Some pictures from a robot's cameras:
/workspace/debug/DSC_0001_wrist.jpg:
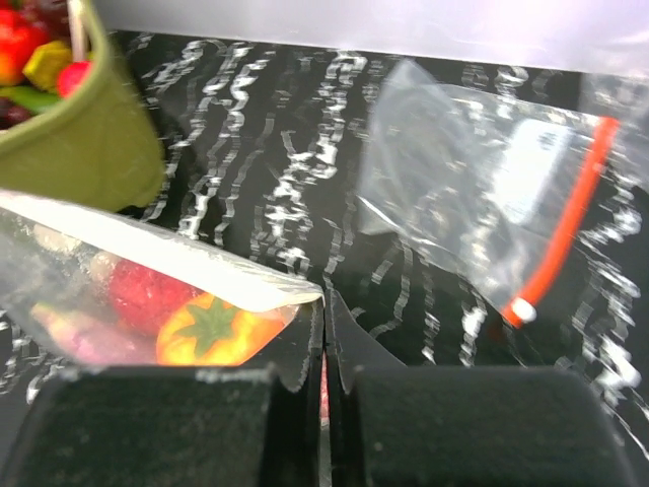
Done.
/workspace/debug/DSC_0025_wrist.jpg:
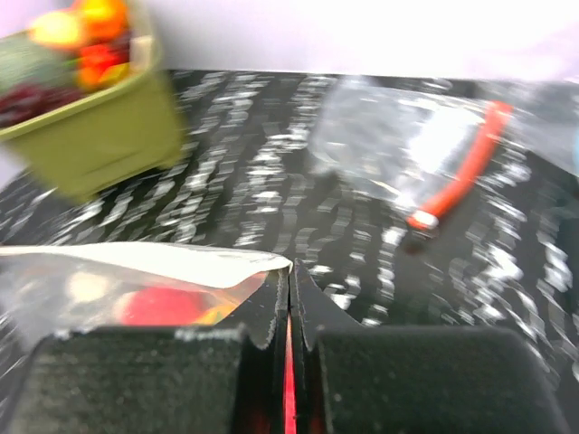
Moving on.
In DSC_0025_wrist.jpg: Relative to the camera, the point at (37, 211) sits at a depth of 60.9 centimeters.
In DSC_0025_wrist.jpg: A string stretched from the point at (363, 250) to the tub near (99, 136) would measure 40.4 centimeters.
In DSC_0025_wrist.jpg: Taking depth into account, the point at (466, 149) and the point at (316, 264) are 27.2 centimeters apart.
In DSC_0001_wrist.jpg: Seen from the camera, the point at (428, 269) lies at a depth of 40.2 centimeters.
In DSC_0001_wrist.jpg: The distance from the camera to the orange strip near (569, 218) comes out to 40.0 centimeters.
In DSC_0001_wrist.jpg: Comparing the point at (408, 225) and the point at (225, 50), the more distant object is the point at (225, 50).
